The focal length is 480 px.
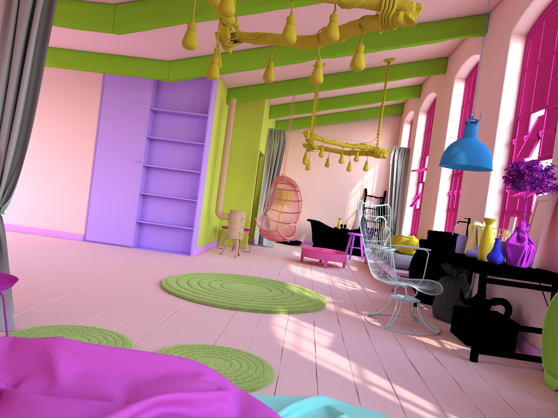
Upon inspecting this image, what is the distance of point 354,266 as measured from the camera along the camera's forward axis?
966 cm

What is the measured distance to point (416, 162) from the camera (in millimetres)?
10866

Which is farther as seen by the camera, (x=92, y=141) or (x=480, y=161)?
(x=92, y=141)

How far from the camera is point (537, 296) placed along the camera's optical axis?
4.41 meters

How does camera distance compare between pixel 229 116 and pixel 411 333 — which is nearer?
pixel 411 333

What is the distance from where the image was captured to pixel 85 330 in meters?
3.37

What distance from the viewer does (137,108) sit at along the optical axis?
26.1ft

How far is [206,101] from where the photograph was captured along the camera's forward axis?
8.13m

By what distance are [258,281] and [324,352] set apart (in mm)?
2494

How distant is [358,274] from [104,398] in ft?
23.4

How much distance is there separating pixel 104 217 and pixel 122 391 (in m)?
6.75

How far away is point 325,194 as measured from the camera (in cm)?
1324

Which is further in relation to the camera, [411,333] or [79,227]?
[79,227]

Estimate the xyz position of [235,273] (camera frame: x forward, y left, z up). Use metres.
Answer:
(6.86, 0.61, -0.84)

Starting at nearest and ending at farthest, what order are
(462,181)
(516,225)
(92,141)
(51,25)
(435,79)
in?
(51,25)
(516,225)
(462,181)
(92,141)
(435,79)

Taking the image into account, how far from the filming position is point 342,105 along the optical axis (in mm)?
10977

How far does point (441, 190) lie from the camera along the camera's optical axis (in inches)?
327

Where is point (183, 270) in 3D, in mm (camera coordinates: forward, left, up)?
(6499, 1286, -757)

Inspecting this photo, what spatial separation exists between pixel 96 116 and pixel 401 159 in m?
6.70

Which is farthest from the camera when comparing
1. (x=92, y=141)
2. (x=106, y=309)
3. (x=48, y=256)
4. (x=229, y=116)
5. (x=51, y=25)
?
(x=229, y=116)

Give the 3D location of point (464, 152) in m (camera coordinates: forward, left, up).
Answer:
(4.77, -1.83, 0.61)

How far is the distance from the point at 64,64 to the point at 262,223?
15.1 ft

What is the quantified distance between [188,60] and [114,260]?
3069mm
